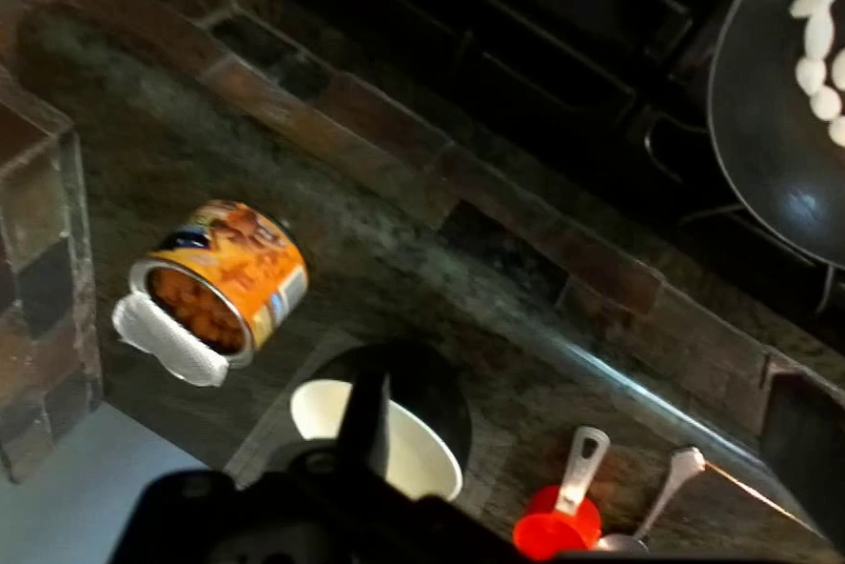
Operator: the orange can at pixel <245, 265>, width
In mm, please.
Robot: Around 79 millimeters.
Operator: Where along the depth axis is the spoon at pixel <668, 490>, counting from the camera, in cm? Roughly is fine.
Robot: Around 43 centimeters.
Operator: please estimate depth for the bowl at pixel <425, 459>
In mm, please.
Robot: Around 427 millimeters.
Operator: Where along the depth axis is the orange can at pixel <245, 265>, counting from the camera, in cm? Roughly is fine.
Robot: Around 40 centimeters.
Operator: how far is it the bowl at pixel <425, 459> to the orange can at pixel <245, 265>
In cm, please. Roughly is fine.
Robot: Around 16 centimeters.
